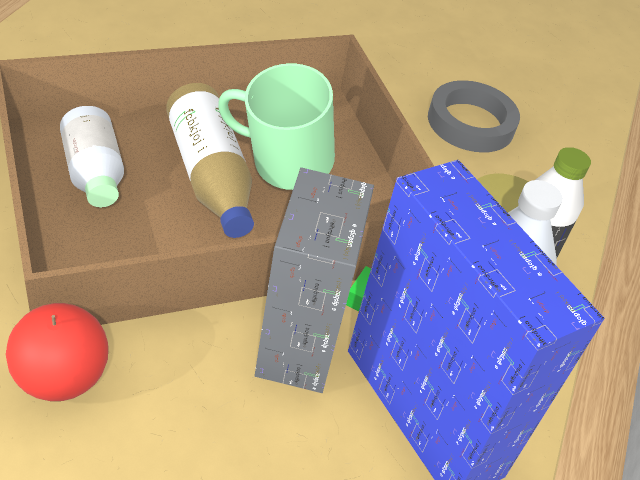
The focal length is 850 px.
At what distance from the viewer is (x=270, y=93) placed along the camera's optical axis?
858 mm

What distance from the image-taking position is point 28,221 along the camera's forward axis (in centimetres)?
81.9

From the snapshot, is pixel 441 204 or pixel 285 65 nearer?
pixel 441 204

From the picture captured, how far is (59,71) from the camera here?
89.2cm

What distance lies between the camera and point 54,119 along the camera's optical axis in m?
0.925

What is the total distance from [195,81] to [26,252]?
13.29 inches

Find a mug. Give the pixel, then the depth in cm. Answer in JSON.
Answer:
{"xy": [286, 107], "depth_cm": 88.5}

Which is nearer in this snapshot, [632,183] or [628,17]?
[628,17]

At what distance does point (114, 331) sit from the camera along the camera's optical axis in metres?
0.749

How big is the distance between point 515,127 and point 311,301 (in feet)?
1.504

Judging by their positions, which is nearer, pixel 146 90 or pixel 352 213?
pixel 352 213

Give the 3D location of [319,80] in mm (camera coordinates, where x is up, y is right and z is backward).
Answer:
(157, 0, -833)

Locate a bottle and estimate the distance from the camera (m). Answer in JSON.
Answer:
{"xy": [92, 154], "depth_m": 0.820}

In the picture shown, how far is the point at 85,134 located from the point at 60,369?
0.281m

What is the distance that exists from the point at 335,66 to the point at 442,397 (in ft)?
1.629

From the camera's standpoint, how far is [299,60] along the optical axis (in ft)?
3.239

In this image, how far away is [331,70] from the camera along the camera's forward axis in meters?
1.014

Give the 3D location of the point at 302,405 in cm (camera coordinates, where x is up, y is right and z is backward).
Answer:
(-14.2, -1.5, -72.5)

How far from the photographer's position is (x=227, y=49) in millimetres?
942
